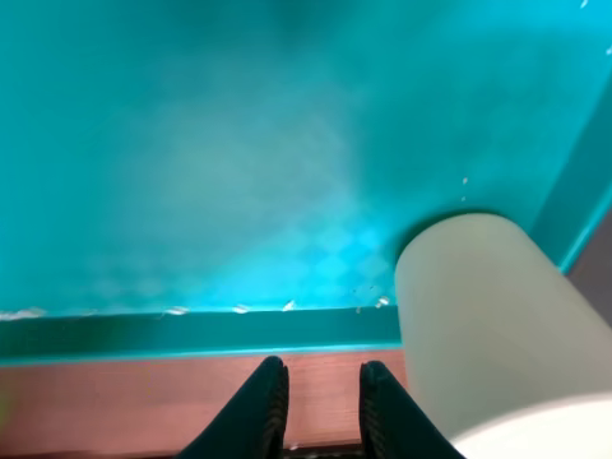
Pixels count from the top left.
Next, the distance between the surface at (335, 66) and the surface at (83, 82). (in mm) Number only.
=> 74
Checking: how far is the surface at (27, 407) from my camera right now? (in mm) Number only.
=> 260
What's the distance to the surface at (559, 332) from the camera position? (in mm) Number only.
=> 109
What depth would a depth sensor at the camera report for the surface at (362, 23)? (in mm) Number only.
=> 115
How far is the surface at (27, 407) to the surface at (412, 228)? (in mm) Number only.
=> 258
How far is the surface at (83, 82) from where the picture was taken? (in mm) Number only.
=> 123
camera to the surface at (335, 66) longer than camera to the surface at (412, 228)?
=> Nope.
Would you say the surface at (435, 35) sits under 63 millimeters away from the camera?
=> Nope.
